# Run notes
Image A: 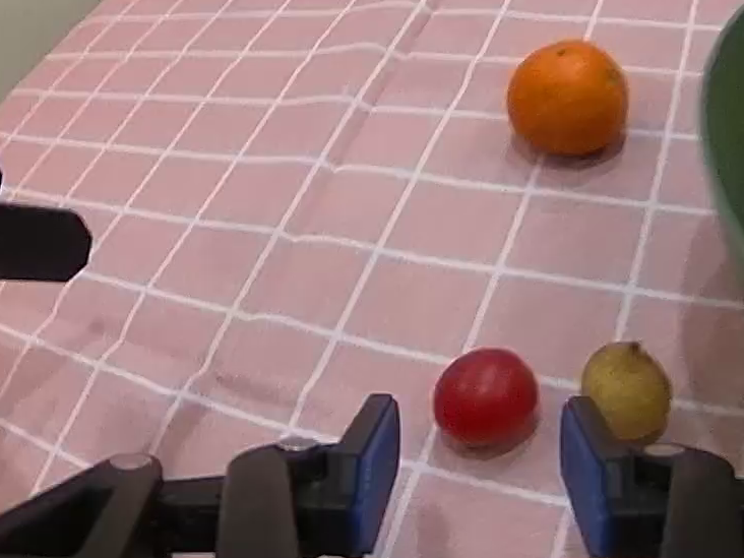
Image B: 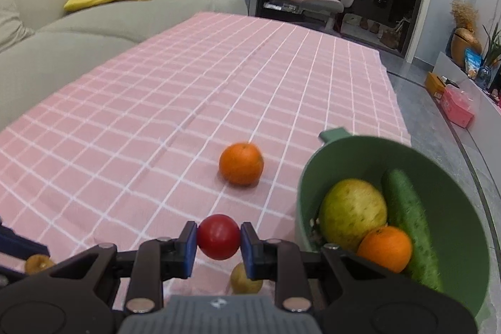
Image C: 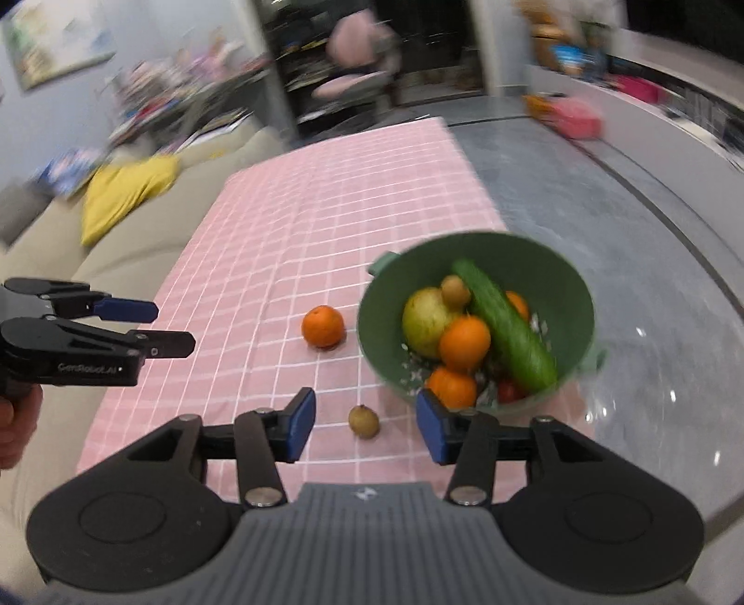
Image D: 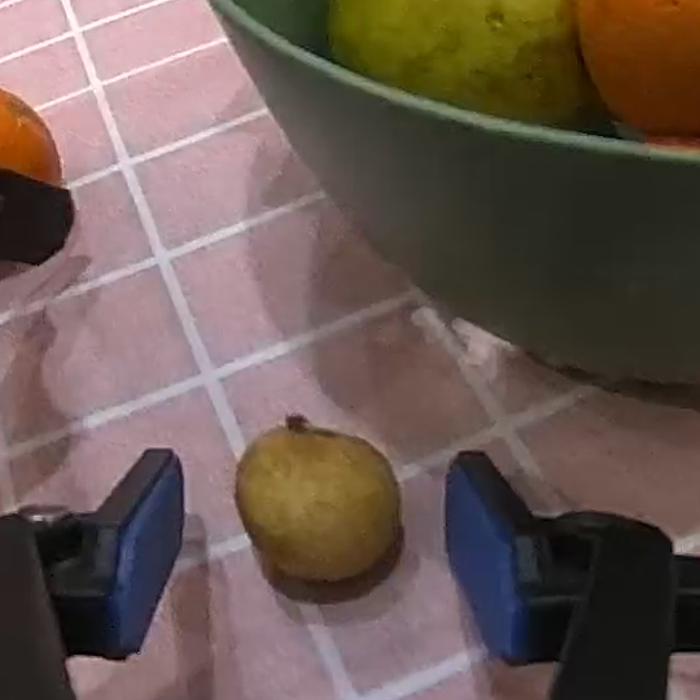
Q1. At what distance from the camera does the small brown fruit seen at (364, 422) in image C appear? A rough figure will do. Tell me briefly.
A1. Roughly 29 centimeters from the viewpoint.

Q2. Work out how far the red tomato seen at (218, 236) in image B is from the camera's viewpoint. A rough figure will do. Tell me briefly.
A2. Around 14 centimeters.

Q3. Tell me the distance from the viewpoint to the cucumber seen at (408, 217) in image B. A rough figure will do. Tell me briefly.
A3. Close to 18 centimeters.

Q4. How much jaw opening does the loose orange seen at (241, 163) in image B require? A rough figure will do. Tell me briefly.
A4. Roughly 5 centimeters.

